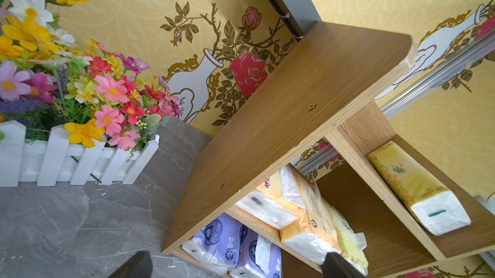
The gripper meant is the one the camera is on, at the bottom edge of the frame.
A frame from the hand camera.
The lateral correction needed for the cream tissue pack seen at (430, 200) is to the right.
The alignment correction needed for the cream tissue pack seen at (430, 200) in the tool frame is 27 cm right and 7 cm down.
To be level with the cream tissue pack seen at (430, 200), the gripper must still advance 14 cm.
